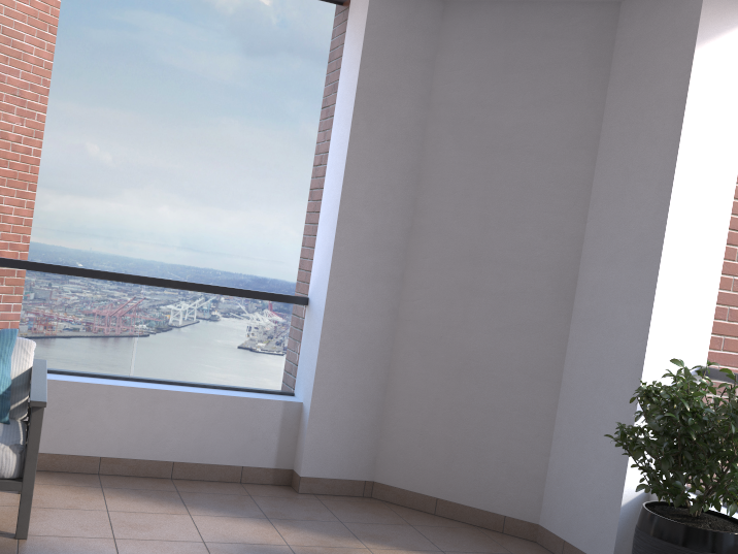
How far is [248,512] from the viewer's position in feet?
15.3

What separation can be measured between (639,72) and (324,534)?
2784 millimetres

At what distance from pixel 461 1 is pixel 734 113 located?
5.51ft

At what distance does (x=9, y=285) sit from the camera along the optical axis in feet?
16.1

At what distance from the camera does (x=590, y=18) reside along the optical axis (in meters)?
4.95

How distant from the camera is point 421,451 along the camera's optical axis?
5.22 meters

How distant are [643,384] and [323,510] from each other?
1924mm

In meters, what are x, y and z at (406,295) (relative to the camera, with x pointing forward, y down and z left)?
(5.30, 0.11, -0.22)

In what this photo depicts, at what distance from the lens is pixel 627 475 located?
4308mm

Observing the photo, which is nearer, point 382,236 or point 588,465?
point 588,465

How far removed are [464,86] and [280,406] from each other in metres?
2.11

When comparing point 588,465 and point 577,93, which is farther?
point 577,93

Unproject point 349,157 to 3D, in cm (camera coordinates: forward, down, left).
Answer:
(515, -67, 11)

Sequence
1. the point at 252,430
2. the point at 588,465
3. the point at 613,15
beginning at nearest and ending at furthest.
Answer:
the point at 588,465 < the point at 613,15 < the point at 252,430

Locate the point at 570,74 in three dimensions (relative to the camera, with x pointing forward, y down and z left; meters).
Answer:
(4.97, -1.08, -1.08)

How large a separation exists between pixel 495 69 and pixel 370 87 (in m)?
0.70

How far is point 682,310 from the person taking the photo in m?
4.35

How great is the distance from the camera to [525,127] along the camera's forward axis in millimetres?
5063

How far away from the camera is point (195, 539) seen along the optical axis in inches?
162

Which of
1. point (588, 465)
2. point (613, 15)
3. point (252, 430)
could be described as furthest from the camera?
point (252, 430)

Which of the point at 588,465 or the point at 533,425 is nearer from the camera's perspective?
the point at 588,465

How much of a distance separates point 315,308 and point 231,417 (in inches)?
31.0

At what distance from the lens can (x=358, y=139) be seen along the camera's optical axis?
5166 mm
